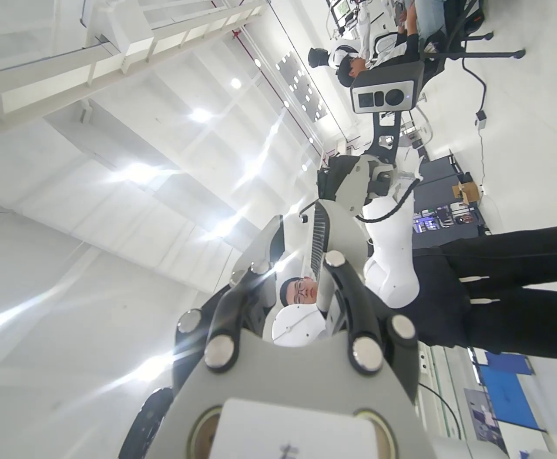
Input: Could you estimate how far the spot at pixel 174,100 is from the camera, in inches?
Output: About 178.4 inches.
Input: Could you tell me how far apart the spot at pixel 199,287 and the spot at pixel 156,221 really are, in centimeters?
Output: About 167.5 centimeters.
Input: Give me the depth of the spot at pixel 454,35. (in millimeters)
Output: About 1451 millimeters.
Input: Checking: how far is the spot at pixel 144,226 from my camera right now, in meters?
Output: About 3.807 meters.
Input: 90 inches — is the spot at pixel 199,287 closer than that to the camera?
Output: No.
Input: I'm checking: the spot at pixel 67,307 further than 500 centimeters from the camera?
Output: No.
